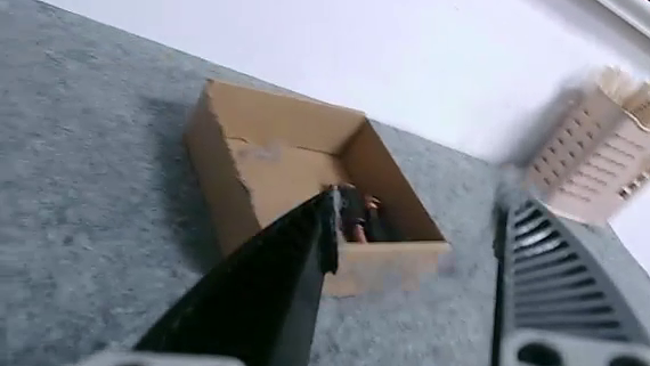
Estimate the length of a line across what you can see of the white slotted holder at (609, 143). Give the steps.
Actual size ~ 14.8 cm
Edges: (564, 110), (643, 187)
Size in the image = sqrt((643 - 564)**2 + (187 - 110)**2) = 110 px
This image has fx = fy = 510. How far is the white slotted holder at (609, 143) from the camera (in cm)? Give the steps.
Depth = focal length * actual size / size in the image = 510 * 14.8 / 110 = 68.6 cm
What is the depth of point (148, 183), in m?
0.34
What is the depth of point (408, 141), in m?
0.62
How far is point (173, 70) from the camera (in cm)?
46.1
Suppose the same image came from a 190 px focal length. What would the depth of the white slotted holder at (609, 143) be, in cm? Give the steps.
Depth = focal length * actual size / size in the image = 190 * 14.8 / 110 = 25.6 cm
